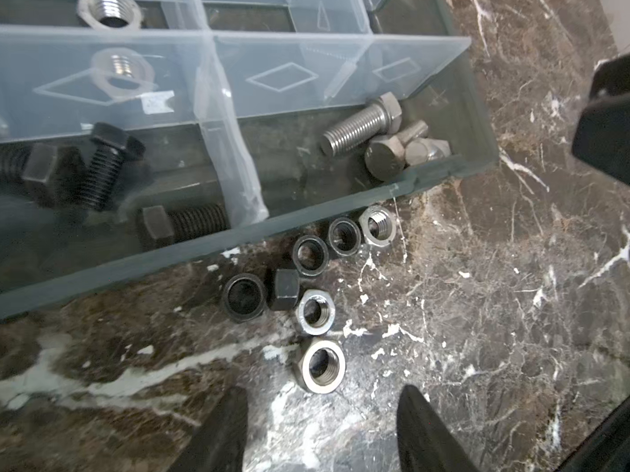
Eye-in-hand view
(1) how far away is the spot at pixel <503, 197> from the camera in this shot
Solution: 9.6 inches
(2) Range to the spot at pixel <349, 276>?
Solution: 6.9 inches
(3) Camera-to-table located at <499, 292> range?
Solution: 8.7 inches
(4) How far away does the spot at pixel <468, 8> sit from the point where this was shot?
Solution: 10.7 inches
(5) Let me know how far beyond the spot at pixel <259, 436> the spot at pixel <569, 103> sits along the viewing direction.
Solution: 6.9 inches
